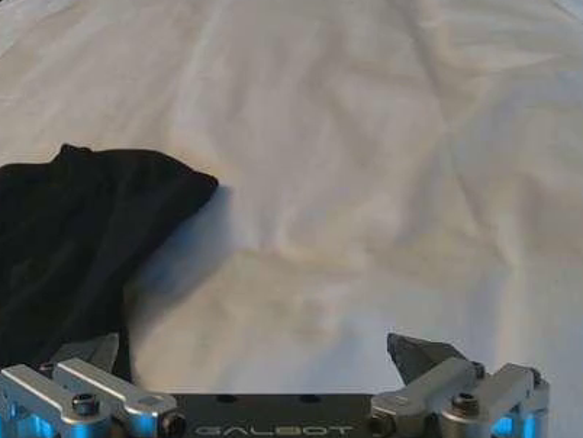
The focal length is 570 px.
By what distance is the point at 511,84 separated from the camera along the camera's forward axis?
0.478 metres

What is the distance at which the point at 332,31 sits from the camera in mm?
656

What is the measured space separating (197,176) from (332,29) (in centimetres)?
29.7

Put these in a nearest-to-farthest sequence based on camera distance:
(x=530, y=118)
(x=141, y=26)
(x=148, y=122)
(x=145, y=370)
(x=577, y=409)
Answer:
(x=577, y=409), (x=145, y=370), (x=530, y=118), (x=148, y=122), (x=141, y=26)

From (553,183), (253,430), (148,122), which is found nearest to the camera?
(253,430)

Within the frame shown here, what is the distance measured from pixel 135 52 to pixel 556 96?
546 mm

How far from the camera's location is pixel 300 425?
5.10 inches

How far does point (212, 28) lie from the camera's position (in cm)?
76.6

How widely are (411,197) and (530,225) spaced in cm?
7.7

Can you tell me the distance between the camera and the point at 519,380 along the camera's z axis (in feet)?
0.499

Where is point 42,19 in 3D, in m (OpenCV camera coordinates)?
(-0.491, -0.396, 1.072)

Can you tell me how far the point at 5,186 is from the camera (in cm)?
50.8

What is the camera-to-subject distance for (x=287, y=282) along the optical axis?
0.367 m

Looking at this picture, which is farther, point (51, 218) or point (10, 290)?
point (51, 218)

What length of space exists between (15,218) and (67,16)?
0.724 meters

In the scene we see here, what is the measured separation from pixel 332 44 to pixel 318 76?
72mm

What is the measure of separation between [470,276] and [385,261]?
0.049 metres

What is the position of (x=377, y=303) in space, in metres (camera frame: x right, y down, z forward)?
(0.046, 0.046, 0.314)

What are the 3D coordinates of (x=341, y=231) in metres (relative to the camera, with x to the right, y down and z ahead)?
(0.033, 0.008, 0.393)

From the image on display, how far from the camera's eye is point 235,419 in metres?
0.131

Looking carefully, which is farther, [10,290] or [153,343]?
[10,290]

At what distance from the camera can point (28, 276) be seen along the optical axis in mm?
418

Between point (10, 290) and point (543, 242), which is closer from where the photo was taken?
point (543, 242)
